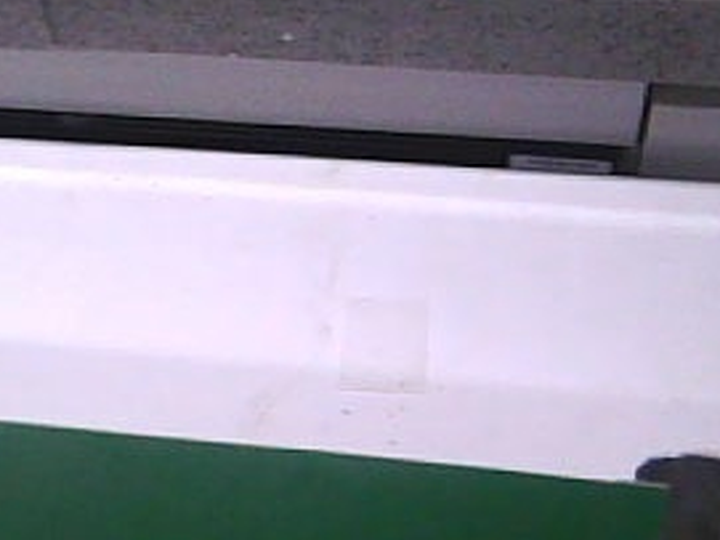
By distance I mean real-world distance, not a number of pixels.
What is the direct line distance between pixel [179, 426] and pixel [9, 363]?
~7.1 centimeters.

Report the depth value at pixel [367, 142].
~53.3 centimeters.

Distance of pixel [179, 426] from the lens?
~44.5 centimeters.

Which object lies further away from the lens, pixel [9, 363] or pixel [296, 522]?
Pixel [9, 363].

